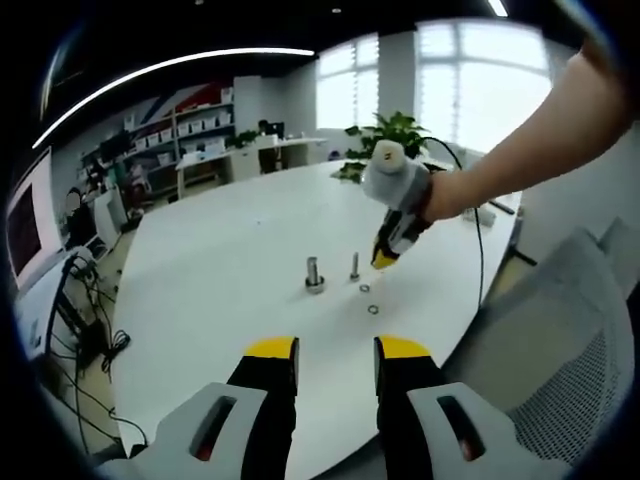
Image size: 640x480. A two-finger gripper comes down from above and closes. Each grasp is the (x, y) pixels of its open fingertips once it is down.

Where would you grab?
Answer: [[341, 269], [368, 267]]

